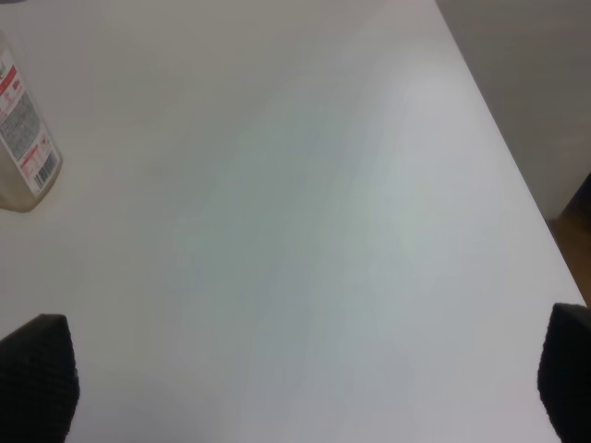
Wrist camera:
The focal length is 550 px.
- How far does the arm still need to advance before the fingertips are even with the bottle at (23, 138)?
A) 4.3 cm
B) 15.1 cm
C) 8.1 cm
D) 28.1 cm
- D)
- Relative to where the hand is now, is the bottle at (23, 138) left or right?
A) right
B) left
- B)
